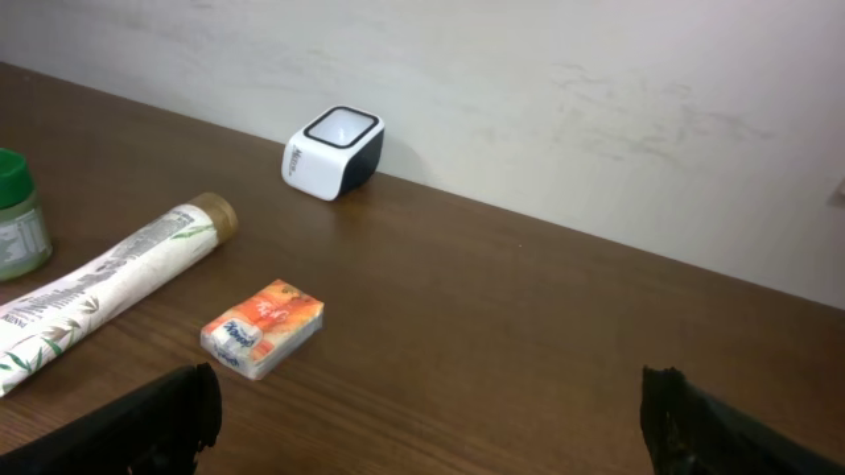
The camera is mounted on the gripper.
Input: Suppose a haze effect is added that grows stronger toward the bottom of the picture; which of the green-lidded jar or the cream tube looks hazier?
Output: the cream tube
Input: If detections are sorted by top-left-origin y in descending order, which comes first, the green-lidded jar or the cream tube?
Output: the cream tube
